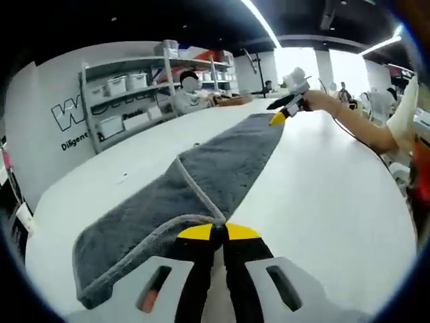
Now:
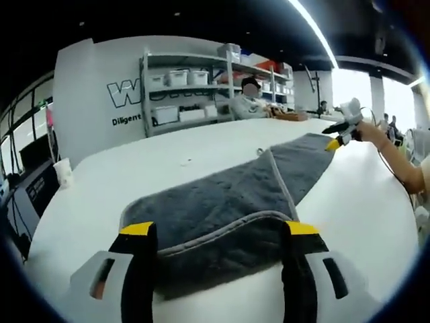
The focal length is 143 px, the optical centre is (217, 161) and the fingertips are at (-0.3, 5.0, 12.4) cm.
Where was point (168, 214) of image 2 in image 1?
[105, 244]
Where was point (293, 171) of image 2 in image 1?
[232, 164]
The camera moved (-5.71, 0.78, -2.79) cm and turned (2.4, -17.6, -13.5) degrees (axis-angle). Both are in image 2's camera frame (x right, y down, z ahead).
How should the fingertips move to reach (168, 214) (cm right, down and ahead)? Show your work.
Match in image 1: (105, 244)
Lens distortion: too large to triangulate
Estimated depth ≈ 18.5 cm
Right of the camera ≈ -7.0 cm
Down from the camera ≈ 7.6 cm
Offset = (right, down, depth) − fingertips = (-7.0, 7.6, 18.5) − (-0.3, 5.0, 12.4) = (-6.7, 2.6, 6.1) cm
Would the fingertips close on that exact spot? no
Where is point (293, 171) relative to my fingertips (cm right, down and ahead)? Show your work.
Match in image 1: (232, 164)
Lens distortion: too large to triangulate
Estimated depth ≈ 26.7 cm
Right of the camera ≈ 15.7 cm
Down from the camera ≈ 2.2 cm
Offset = (right, down, depth) − fingertips = (15.7, 2.2, 26.7) − (-0.3, 5.0, 12.4) = (16.0, -2.8, 14.3) cm
Would the fingertips close on that exact spot? no
